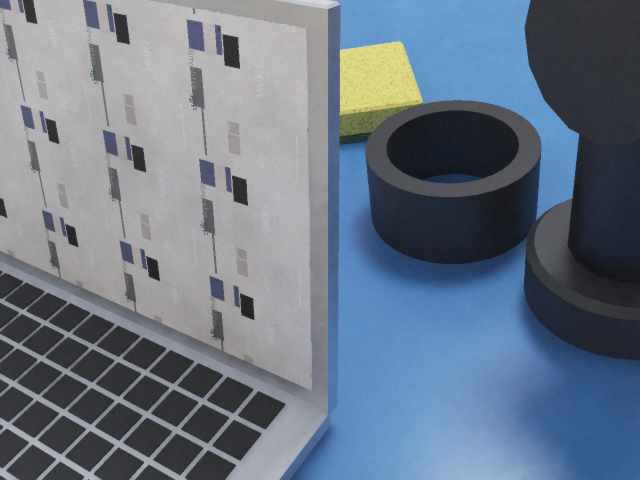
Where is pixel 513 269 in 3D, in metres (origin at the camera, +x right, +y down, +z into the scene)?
(0.108, 0.016, 0.444)

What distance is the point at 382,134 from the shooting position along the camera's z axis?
47.8 cm

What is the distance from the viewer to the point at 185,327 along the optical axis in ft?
1.316

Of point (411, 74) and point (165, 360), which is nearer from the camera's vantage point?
point (165, 360)

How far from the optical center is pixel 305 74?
291 mm

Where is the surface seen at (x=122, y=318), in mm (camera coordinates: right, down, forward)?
(-107, 43, 431)

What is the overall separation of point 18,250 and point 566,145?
35.3 centimetres

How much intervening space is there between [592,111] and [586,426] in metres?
0.142

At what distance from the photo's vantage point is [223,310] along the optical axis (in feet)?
1.239

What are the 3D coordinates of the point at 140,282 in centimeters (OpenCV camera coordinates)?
(-9.2, 2.2, 40.7)

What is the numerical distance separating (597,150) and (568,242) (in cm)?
6.7

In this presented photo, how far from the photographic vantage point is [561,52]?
1.057 feet

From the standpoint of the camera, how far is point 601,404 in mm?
368

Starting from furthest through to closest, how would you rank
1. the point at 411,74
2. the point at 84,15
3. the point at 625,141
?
1. the point at 411,74
2. the point at 84,15
3. the point at 625,141

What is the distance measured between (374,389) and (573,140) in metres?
0.246

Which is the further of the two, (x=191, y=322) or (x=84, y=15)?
(x=191, y=322)

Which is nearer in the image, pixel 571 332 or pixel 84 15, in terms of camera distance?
pixel 84 15

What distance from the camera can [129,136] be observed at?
363 mm

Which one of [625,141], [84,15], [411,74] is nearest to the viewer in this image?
[625,141]

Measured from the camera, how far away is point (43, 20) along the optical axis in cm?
36.2

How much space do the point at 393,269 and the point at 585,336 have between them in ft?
0.382

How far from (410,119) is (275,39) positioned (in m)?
0.208

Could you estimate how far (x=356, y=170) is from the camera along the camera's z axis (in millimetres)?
536
